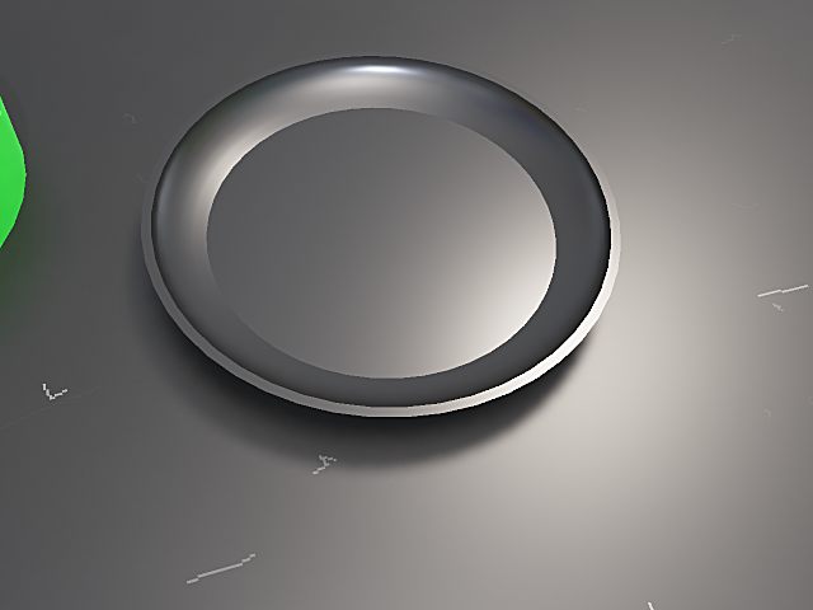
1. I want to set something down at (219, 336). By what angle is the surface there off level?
33°.
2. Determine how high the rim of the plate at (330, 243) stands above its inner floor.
0.010 metres.
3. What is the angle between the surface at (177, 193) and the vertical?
57°.
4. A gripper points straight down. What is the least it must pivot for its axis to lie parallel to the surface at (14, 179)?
0°.
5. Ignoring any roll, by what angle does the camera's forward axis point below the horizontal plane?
55°.
